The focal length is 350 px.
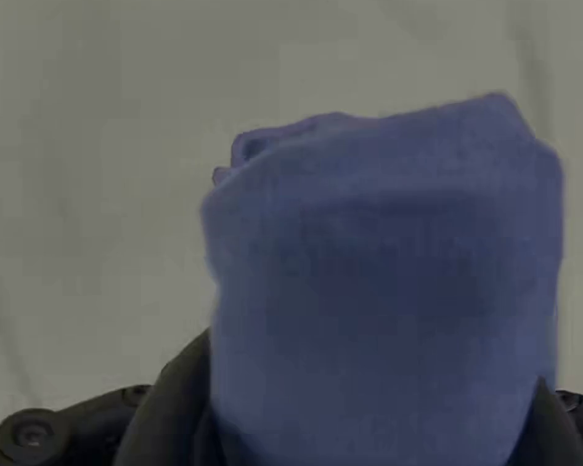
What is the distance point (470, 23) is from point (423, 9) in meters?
0.037

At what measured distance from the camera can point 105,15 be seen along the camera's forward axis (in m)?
0.210

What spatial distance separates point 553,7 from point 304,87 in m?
0.229

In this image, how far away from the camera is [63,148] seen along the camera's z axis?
0.210 m

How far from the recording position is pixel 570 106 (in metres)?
0.187

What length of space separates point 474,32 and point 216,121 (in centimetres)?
18.8

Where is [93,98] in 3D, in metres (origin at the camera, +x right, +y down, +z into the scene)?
(-0.139, -0.082, 0.207)

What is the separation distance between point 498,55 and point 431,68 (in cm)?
5.6

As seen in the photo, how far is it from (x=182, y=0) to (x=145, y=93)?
0.074 metres

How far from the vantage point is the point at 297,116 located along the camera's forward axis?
0.198 metres

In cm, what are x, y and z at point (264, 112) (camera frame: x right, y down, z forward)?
(-1.8, -7.0, 20.0)

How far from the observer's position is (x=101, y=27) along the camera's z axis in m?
0.209

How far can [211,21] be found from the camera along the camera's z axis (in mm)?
204

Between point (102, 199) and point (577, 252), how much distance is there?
0.313 meters

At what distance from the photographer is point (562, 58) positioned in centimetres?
18.8

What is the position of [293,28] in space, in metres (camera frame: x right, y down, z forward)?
(-0.003, -0.131, 0.201)

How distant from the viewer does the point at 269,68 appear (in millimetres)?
200

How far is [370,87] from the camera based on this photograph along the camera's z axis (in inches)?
7.71
